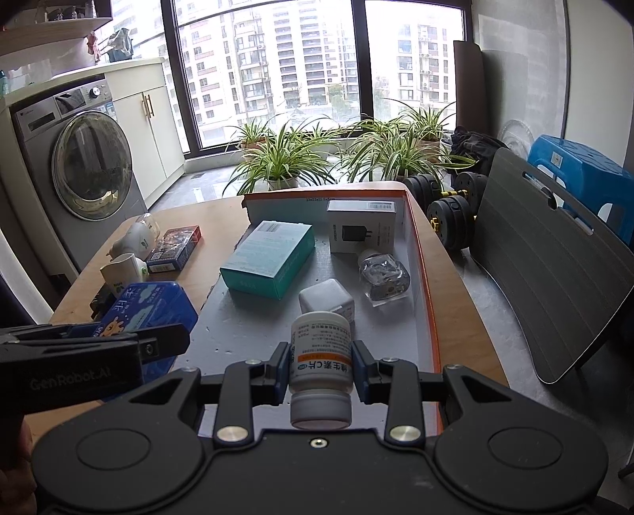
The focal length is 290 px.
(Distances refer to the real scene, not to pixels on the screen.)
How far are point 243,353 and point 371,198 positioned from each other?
0.826ft

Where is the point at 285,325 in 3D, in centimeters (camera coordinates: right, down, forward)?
(-3.1, 4.5, 27.6)

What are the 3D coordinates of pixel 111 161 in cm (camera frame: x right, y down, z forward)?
(-94.8, -53.2, 103.0)

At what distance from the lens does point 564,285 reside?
1.588 feet

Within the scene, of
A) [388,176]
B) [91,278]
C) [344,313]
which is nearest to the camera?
[344,313]

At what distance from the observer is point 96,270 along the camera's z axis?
40.4cm

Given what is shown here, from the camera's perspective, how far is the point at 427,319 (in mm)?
217

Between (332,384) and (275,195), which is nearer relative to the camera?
(332,384)

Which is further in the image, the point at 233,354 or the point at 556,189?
the point at 556,189

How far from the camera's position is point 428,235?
1.212 feet

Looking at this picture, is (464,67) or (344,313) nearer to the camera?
(344,313)

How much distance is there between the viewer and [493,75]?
1.157 meters

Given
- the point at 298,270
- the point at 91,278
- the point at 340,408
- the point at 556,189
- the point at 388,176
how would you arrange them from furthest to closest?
1. the point at 388,176
2. the point at 556,189
3. the point at 91,278
4. the point at 298,270
5. the point at 340,408

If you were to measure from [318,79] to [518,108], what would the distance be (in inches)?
47.14

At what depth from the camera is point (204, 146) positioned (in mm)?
1864

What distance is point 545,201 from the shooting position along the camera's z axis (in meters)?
0.532

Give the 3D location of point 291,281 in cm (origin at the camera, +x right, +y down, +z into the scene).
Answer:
(-3.0, 0.4, 31.8)

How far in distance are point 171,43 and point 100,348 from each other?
7.229 feet

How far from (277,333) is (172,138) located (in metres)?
1.939

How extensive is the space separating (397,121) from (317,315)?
1.645 meters

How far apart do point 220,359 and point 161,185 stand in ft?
5.598

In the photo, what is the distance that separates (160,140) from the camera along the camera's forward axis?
149.9 cm

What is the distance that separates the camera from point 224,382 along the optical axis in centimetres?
8.1
